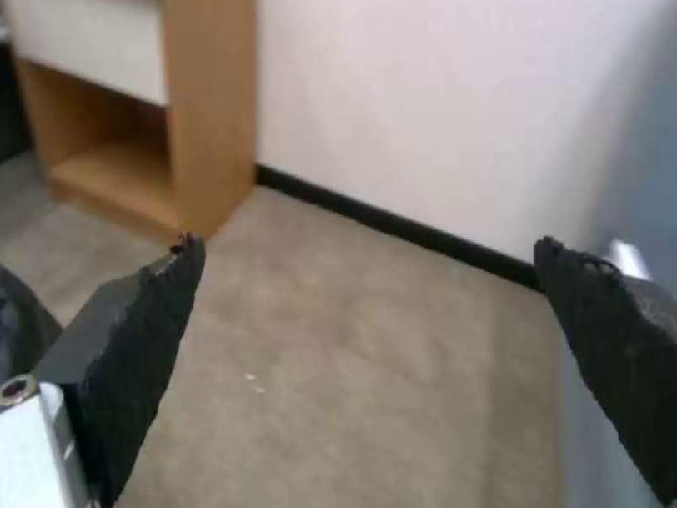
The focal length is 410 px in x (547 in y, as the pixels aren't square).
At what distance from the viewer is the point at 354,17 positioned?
2.945 feet

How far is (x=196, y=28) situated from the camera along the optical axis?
0.782m

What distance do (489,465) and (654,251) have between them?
35.6 cm

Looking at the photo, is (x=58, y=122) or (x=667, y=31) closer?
(x=667, y=31)

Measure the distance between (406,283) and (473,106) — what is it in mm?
337

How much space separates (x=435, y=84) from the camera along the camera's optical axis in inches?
35.36

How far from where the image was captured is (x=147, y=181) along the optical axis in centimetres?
98.6

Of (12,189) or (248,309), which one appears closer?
(248,309)

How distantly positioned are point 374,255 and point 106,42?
664 millimetres

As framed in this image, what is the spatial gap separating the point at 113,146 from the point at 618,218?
1.153m

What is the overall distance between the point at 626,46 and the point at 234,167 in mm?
859

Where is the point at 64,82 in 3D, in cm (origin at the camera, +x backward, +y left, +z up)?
(-94.3, 64.4, 30.2)

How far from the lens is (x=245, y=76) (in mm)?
984

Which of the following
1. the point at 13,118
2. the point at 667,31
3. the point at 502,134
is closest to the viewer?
the point at 667,31

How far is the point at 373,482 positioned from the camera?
644 mm

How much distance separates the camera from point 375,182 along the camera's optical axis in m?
1.049

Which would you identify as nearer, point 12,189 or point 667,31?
point 667,31

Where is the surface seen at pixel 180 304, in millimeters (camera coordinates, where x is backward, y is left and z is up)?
(-112, 44, -11)

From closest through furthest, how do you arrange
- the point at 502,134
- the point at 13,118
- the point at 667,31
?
the point at 667,31, the point at 502,134, the point at 13,118

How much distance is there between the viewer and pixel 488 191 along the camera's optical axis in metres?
0.957

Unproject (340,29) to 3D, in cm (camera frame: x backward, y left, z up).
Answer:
(-91.9, -0.5, 38.4)

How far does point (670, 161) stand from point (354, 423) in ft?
2.034

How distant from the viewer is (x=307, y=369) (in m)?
0.771
